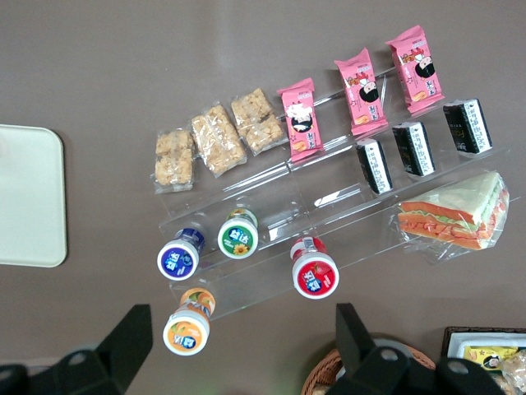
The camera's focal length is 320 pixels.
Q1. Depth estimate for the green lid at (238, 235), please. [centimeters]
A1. Approximately 43.6 cm.

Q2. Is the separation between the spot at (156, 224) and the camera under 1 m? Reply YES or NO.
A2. YES

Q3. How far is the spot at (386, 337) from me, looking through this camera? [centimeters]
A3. Estimated at 64.9 cm.

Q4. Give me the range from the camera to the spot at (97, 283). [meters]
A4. 0.627 m or so.

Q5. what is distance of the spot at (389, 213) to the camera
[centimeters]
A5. Roughly 60.3 cm.

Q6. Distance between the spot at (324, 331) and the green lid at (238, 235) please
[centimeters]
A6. They're about 34.4 cm apart.

